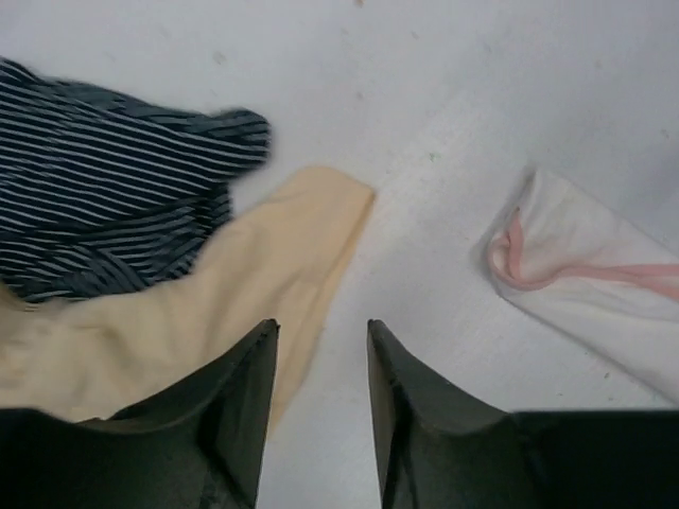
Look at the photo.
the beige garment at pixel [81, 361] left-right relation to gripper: Left.
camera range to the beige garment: 25.6 cm.
